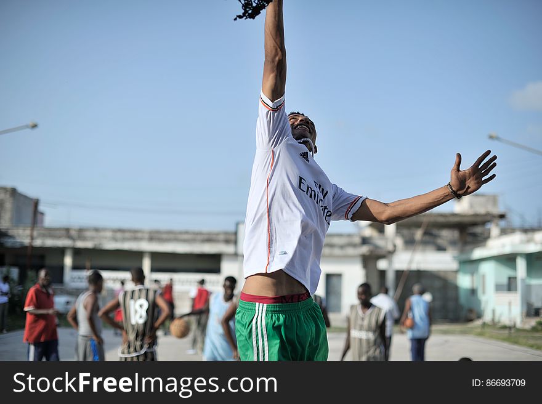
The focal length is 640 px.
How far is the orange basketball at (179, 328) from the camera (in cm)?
844.5
